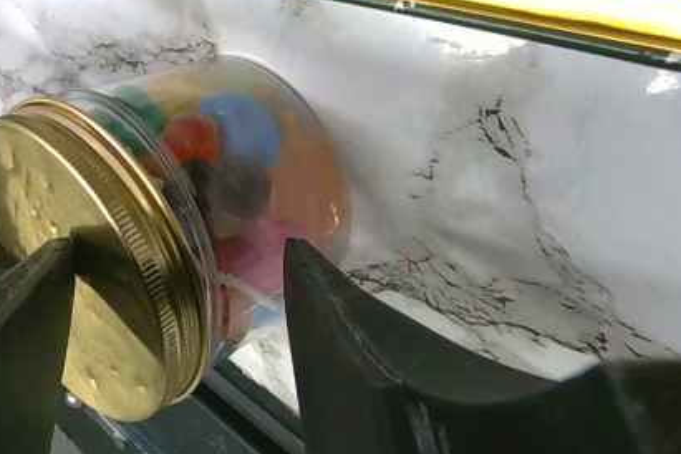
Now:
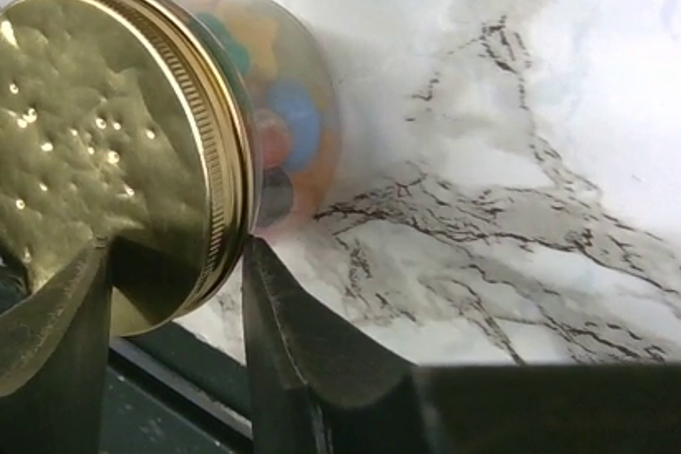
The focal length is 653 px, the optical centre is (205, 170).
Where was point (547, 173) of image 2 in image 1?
[555, 269]
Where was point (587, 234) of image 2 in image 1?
[601, 338]
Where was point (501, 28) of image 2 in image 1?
[497, 113]
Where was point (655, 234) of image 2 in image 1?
[675, 350]
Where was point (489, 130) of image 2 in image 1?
[493, 217]
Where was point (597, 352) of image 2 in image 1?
out of view
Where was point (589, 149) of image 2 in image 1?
[597, 251]
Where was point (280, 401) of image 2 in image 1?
on the gripper
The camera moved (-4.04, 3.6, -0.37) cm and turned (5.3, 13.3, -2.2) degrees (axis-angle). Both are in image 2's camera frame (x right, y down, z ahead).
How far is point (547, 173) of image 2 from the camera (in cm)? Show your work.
In image 1: (555, 269)
Lens distortion: small
Without the rotation = (555, 269) rotated by (-5.3, -13.3, 2.2) degrees = (378, 330)
Shift in x = 378 - 547 = -169 px
Pixels from centre = 378 - 205 = 173 px
Depth = (focal length × move right - pixels from centre × move ahead) / shift = (653 × (-4.04) - 173 × (-0.37)) / (-169) = (-2638.12 - (-64.01)) / (-169) = -2574.11 / (-169) = 15.2 cm
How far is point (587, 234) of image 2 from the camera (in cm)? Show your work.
In image 1: (601, 338)
Lens distortion: small
Without the rotation = (601, 338) rotated by (-5.3, -13.3, 2.2) degrees = (417, 395)
Shift in x = 417 - 587 = -170 px
Pixels from centre = 417 - 205 = 212 px
Depth = (focal length × move right - pixels from centre × move ahead) / shift = (653 × (-4.04) - 212 × (-0.37)) / (-170) = (-2638.12 - (-78.44)) / (-170) = -2559.68 / (-170) = 15.1 cm
